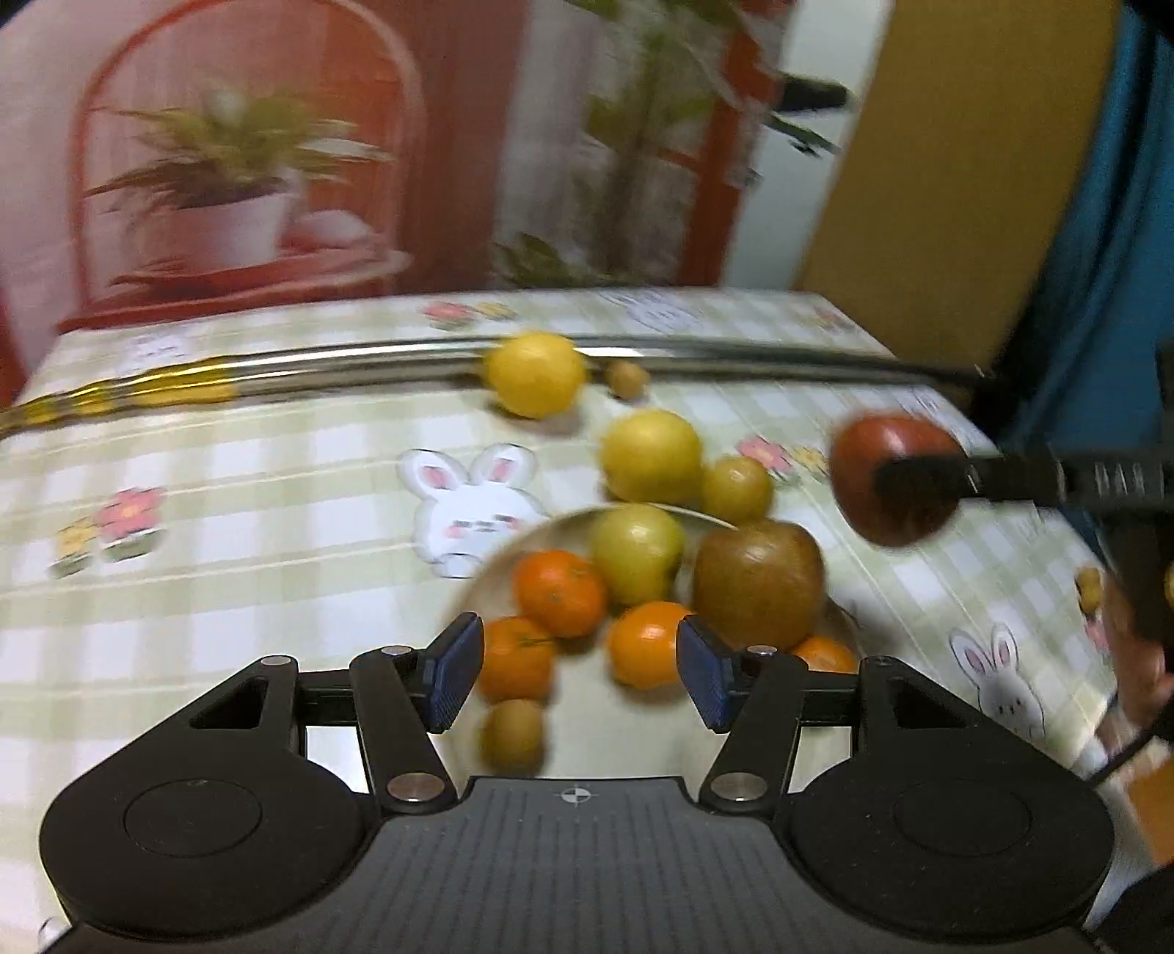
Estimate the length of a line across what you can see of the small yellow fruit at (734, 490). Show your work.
True span ≈ 4.0 cm
Endpoints: (701, 489), (775, 492)
Apparent span = √((775 - 701)² + (492 - 489)²) = 74 px
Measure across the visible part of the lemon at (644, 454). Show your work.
True span ≈ 5.6 cm
Endpoints: (597, 451), (705, 460)
Apparent span = √((705 - 597)² + (460 - 451)²) = 108 px
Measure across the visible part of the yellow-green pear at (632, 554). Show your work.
True span ≈ 4.0 cm
Endpoints: (593, 563), (685, 544)
Apparent span = √((685 - 593)² + (563 - 544)²) = 94 px
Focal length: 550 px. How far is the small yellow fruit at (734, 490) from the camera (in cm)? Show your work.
Distance from the camera = focal length · true span / apparent span = 550 · 4.0 / 74 = 29.7 cm
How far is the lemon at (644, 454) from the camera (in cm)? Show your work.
Distance from the camera = focal length · true span / apparent span = 550 · 5.6 / 108 = 28.5 cm
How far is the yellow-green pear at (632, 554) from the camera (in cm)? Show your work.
Distance from the camera = focal length · true span / apparent span = 550 · 4.0 / 94 = 23.4 cm
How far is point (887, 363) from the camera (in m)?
0.48
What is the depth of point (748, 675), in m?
0.10
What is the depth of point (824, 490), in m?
0.35
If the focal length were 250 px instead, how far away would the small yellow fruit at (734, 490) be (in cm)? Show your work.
Distance from the camera = focal length · true span / apparent span = 250 · 4.0 / 74 = 13.5 cm
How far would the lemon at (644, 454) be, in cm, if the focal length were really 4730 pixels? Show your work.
Distance from the camera = focal length · true span / apparent span = 4730 · 5.6 / 108 = 245.3 cm
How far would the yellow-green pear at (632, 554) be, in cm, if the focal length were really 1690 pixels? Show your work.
Distance from the camera = focal length · true span / apparent span = 1690 · 4.0 / 94 = 71.9 cm
